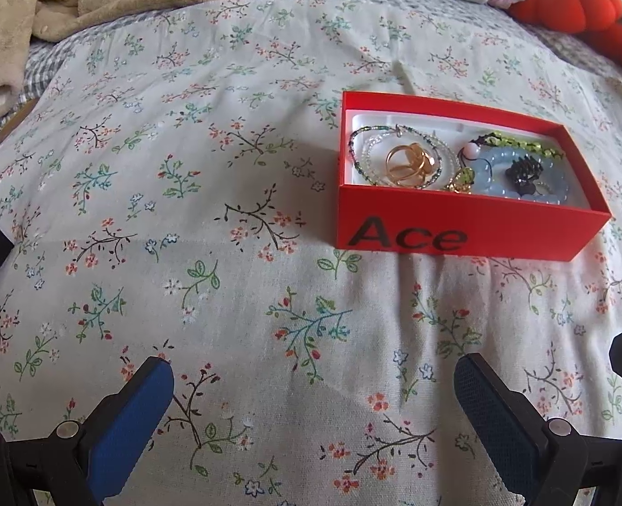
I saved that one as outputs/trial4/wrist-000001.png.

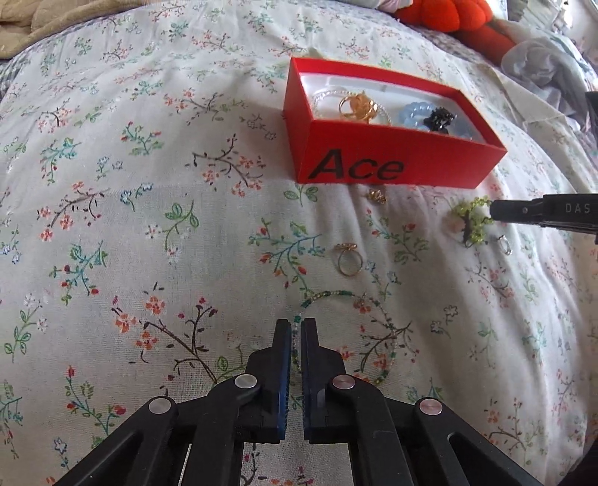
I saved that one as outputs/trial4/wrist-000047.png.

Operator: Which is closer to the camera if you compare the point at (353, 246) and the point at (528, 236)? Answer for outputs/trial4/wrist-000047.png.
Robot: the point at (353, 246)
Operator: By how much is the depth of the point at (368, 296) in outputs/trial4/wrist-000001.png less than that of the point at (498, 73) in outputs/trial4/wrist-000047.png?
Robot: 19.9 cm
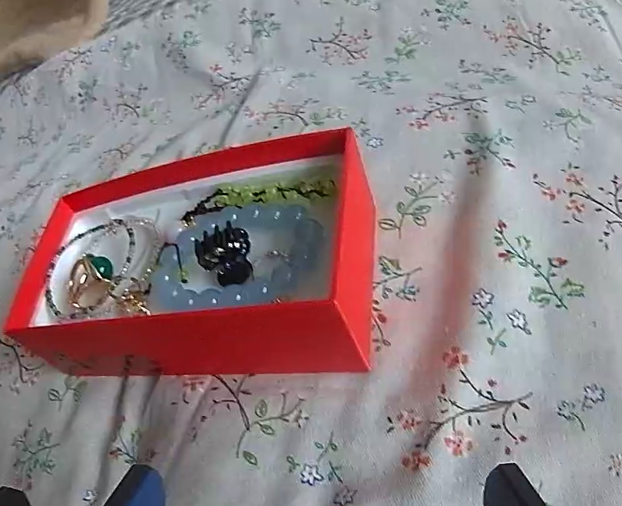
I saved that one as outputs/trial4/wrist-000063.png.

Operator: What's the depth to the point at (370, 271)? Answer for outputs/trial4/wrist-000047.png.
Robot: approx. 17.1 cm
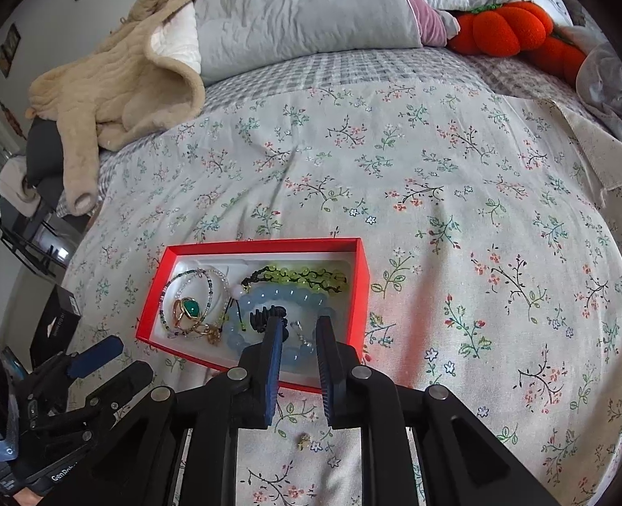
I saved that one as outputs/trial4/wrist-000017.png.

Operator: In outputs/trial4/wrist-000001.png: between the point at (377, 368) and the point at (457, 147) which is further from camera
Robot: the point at (457, 147)
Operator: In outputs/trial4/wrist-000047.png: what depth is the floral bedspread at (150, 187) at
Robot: approx. 16.1 cm
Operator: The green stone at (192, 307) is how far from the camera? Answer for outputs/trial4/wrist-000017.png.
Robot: approx. 18.3 cm
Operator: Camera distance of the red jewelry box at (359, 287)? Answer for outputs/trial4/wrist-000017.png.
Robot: approx. 14.5 cm
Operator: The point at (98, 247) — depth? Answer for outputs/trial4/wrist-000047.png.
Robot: approx. 13.5 cm
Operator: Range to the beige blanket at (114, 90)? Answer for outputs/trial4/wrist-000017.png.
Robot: approx. 59.2 cm
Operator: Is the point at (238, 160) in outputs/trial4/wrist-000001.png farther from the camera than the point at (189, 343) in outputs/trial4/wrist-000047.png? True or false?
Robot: true
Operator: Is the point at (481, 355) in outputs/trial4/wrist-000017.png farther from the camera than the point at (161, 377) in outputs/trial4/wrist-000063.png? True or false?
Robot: false
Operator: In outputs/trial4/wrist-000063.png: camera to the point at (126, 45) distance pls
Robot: approx. 46.8 cm
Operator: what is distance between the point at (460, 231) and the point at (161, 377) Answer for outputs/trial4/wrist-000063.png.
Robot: approx. 17.0 cm
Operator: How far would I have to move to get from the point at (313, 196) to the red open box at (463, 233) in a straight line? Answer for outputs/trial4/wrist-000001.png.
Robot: approx. 10.4 cm
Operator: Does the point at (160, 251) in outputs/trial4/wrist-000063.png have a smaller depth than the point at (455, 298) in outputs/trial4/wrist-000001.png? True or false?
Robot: false
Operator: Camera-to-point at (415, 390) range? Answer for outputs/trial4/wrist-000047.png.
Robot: approx. 13.3 cm
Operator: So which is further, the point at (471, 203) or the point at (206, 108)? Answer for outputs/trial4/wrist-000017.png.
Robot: the point at (206, 108)
